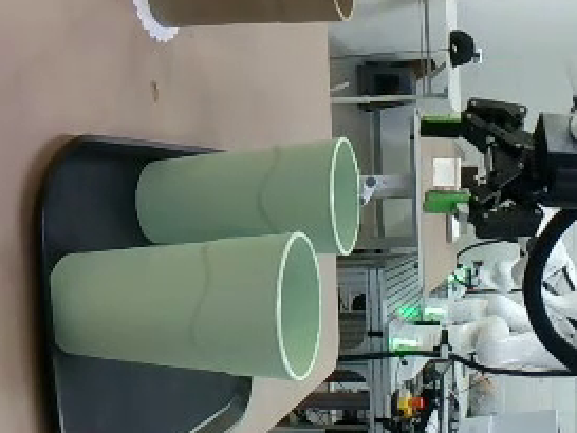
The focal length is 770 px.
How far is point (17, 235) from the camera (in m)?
0.423
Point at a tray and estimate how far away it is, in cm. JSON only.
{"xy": [125, 423], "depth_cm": 53.3}
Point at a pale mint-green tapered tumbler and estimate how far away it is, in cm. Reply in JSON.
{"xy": [229, 307], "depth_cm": 40.8}
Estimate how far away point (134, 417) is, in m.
0.546
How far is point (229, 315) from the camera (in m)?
0.408
